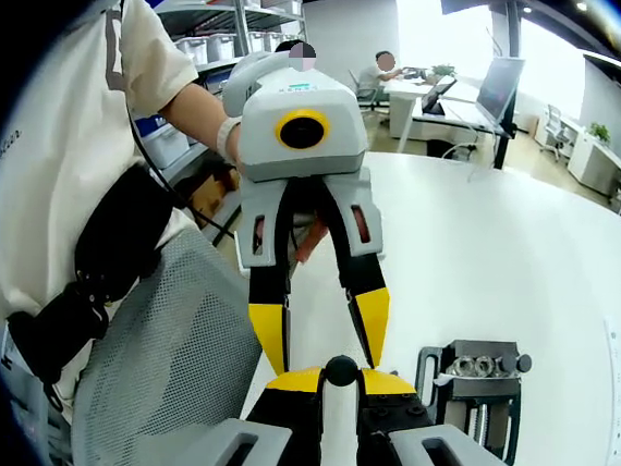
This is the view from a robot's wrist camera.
Find the depth of the point at (398, 111). (Unit: centimeters) Roughly is fine.
Answer: Approx. 212 centimeters
The point at (397, 308) or the point at (435, 159): which one is nearer the camera?
Answer: The point at (397, 308)
What's the camera depth reading for the point at (265, 90) in centimeters? Roughly is fine.
Answer: Approx. 10 centimeters
What's the camera depth reading for the point at (361, 298) in centimeters? Roughly is fine.
Answer: Approx. 12 centimeters
